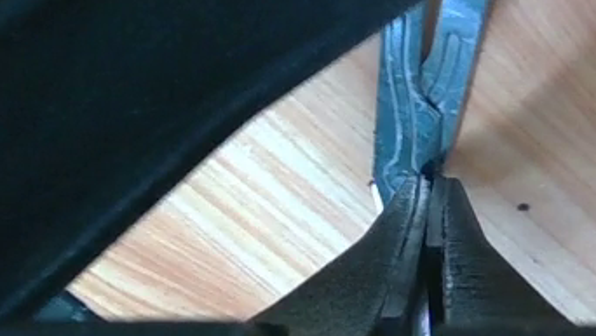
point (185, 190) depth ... 0.19 m.
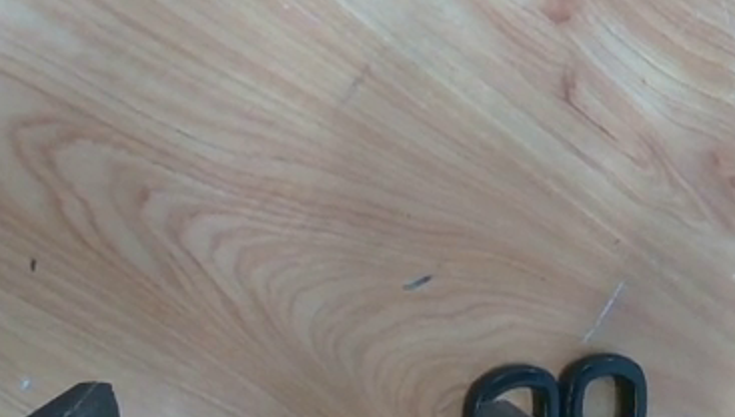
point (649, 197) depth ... 0.27 m.
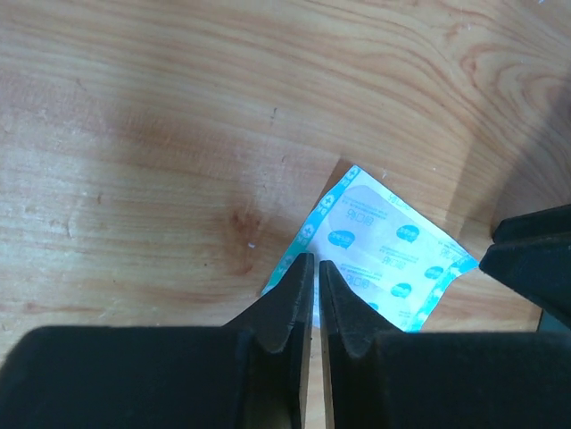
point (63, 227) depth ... 0.12 m.
